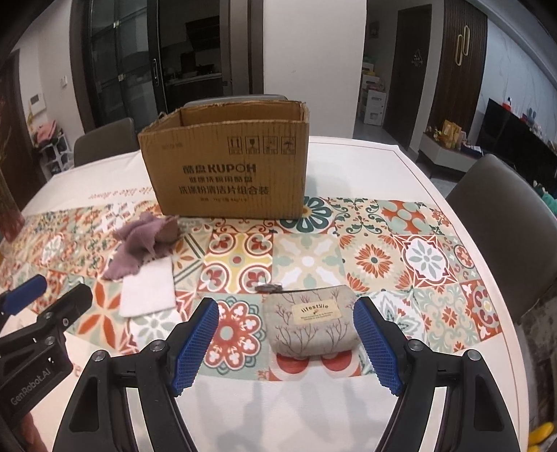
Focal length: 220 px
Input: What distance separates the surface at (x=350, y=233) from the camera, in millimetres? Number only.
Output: 317
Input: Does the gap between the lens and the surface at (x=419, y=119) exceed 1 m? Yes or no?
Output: yes
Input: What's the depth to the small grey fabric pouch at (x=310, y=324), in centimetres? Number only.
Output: 19.7
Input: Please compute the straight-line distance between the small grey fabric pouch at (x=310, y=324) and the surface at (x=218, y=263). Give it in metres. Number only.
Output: 0.141
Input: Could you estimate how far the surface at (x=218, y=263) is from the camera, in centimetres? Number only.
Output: 27.7
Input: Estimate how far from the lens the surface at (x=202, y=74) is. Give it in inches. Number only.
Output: 106.3
